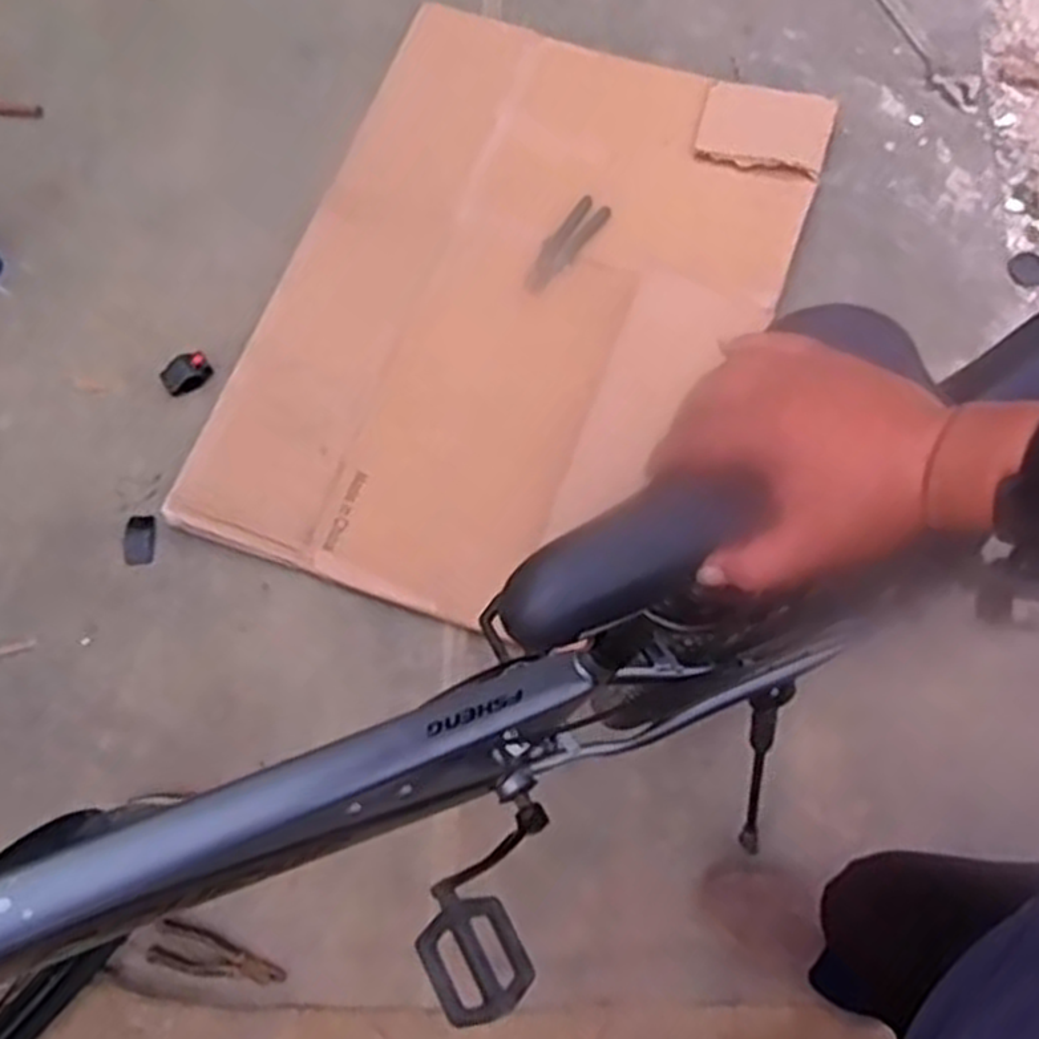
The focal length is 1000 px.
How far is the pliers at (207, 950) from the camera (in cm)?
120.7
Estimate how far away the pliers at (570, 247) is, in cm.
147.3
